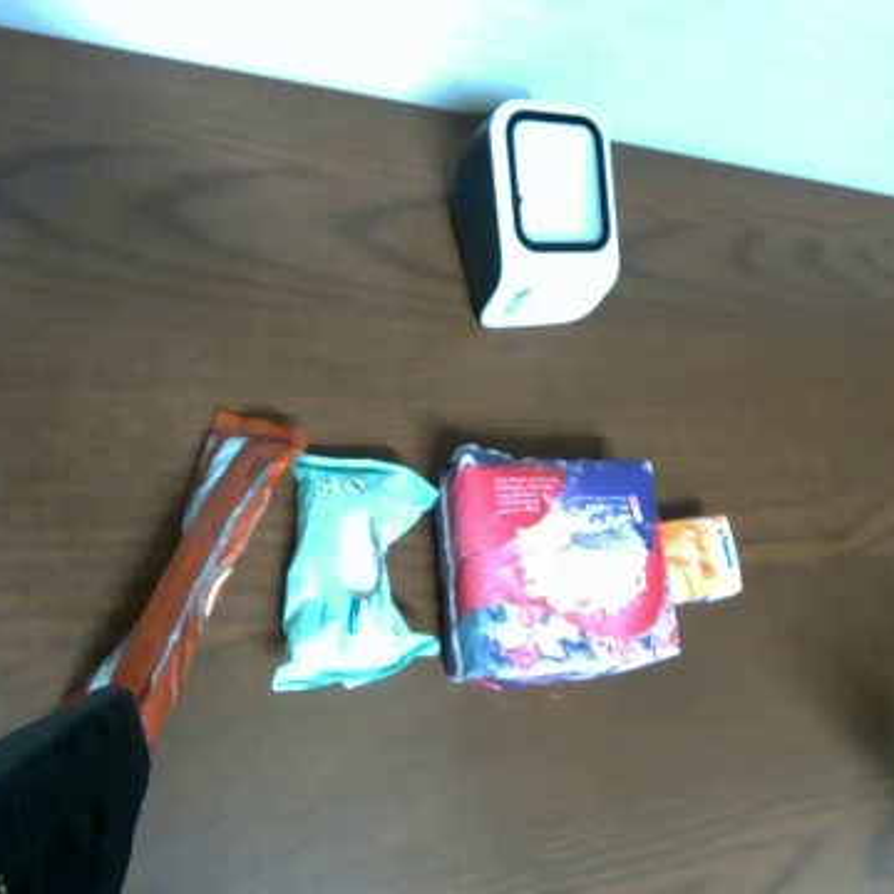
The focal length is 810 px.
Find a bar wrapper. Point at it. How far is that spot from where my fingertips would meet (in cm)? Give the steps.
Where the fingertips would meet: pixel (524, 733), depth ≈ 9.5 cm
Bar wrapper: pixel (557, 604), depth ≈ 43.0 cm
Ahead = object depth - fingertip depth = 43.0 - 9.5 = 33.5 cm
Right of the fingertips ≈ 1.4 cm
Down from the fingertips ≈ 4.9 cm
Total distance = sqrt(ahead^2 + right^2 + down^2) = sqrt(33.5^2 + 1.4^2 + 4.9^2) = 33.9 cm
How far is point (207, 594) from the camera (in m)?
0.39
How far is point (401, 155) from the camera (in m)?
0.54
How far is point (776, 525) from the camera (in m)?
0.61
